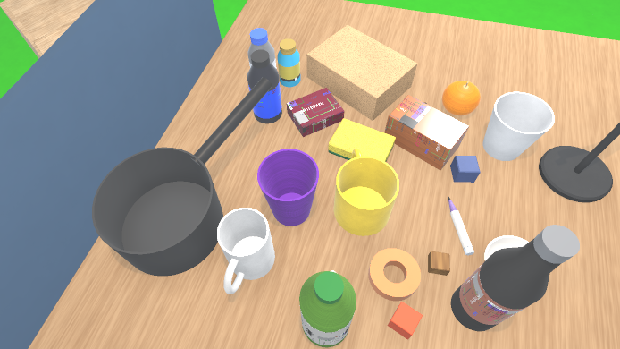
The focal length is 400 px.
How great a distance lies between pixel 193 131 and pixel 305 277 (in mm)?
342

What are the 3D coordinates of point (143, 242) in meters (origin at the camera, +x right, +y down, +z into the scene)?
(-0.260, 0.106, 0.610)

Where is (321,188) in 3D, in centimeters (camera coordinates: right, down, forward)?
(1.7, 2.2, 66.5)

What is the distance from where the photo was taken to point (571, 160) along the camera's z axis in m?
0.674

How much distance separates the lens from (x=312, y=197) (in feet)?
1.865

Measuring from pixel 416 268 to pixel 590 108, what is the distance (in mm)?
466

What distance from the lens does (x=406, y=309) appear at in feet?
1.755

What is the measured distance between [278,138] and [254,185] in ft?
0.347

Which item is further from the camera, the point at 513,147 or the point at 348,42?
the point at 348,42

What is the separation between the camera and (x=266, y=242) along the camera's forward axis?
520 millimetres

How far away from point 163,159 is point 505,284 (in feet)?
1.600

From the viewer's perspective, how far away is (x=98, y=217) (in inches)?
21.57

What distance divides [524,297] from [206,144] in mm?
441

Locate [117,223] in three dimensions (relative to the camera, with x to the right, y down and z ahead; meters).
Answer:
(-0.301, 0.076, 0.607)

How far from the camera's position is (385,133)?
0.690 metres

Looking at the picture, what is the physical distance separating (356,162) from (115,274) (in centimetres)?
39.7

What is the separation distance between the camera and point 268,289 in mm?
577

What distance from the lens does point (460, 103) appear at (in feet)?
2.303

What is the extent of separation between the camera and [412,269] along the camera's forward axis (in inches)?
22.58
